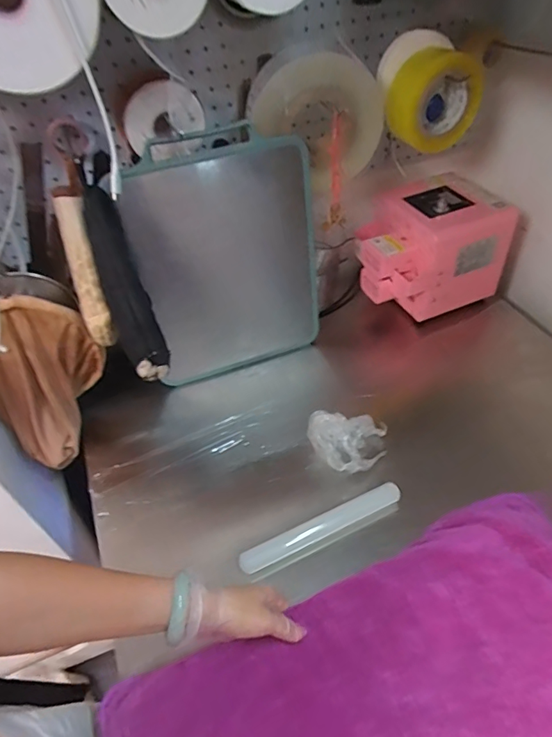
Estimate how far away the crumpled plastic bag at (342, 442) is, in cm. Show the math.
Edge pixels: (307, 432), (387, 432)
Physical size ~ 11.3 cm
Apparent size = 387 - 307 = 80 px
Focal length ~ 480 px
Depth = focal length * physical size / apparent size = 480 * 11.3 / 80 = 67.8 cm
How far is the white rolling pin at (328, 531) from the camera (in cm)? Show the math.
Edge pixels: (240, 569), (400, 491)
Physical size ~ 22.5 cm
Apparent size = sqrt((400 - 240)**2 + (569 - 491)**2) = 178 px
Depth = focal length * physical size / apparent size = 480 * 22.5 / 178 = 60.7 cm
